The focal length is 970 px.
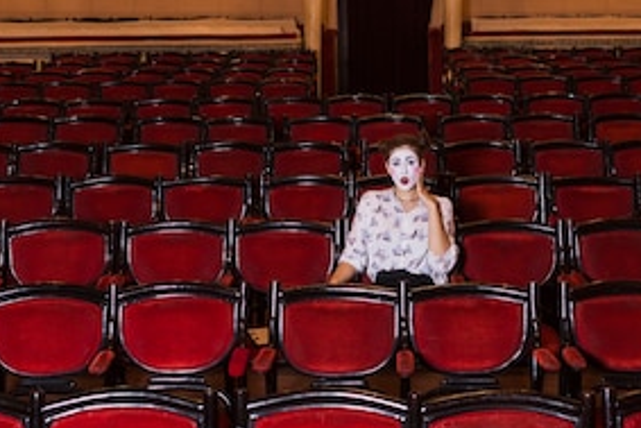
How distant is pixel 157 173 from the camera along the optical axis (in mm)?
6860

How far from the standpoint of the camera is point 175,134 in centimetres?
769

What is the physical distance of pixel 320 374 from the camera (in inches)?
155

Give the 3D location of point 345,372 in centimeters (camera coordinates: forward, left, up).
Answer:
(391, -10, -62)

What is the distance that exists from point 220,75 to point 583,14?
353 inches

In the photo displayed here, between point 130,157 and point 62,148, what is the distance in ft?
1.66

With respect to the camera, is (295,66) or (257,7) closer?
(295,66)

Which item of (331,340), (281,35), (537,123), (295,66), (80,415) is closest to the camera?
(80,415)

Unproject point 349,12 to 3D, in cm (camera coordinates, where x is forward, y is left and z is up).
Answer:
(1883, -58, 397)

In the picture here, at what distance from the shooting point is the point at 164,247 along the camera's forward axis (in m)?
4.99

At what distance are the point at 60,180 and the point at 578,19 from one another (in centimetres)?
1372

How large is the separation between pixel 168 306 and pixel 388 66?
51.1ft

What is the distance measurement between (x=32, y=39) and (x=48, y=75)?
4971mm

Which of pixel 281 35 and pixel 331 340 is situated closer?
pixel 331 340

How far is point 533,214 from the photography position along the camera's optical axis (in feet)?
18.8

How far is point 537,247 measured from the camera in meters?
4.79

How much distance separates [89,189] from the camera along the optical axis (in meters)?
5.87

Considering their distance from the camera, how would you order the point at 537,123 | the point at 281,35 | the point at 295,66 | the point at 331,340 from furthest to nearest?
1. the point at 281,35
2. the point at 295,66
3. the point at 537,123
4. the point at 331,340

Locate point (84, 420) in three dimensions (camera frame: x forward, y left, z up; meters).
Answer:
(2.98, 0.69, -0.60)

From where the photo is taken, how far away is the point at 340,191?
5835mm

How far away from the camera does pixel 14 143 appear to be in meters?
7.77

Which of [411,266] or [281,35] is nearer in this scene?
[411,266]

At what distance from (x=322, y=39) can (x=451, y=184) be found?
40.4 feet
